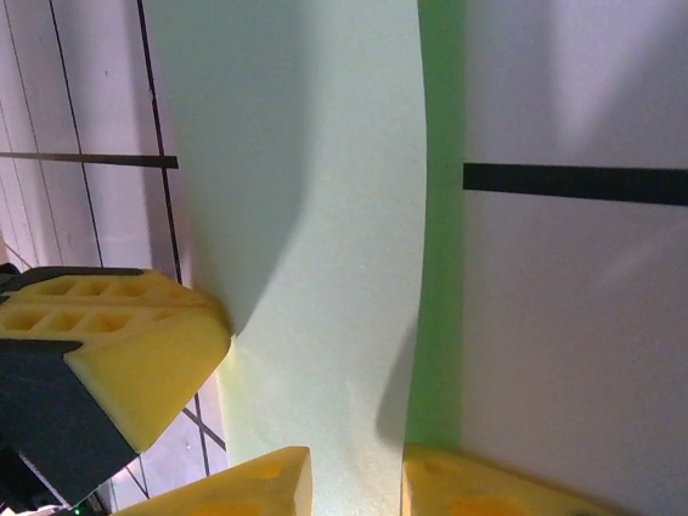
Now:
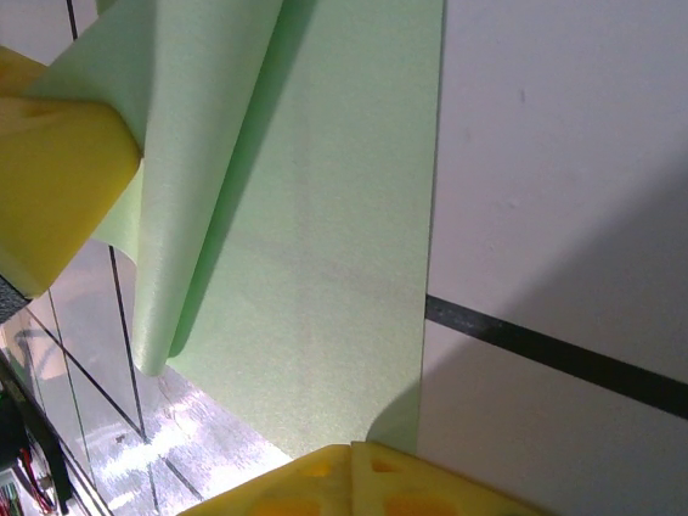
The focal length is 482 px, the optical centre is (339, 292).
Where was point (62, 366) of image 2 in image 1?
hidden
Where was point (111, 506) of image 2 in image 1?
out of view
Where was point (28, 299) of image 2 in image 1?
moved
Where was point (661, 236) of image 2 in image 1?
out of view
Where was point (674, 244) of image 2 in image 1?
out of view
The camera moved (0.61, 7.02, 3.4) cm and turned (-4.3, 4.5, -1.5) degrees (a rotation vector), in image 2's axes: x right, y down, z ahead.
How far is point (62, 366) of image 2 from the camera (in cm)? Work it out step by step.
Same point in image 1: hidden, so can't triangulate
Estimated depth ≈ 27.1 cm
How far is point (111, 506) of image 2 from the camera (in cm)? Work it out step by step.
Same point in image 1: out of view, so can't triangulate
Estimated depth ≈ 27.8 cm
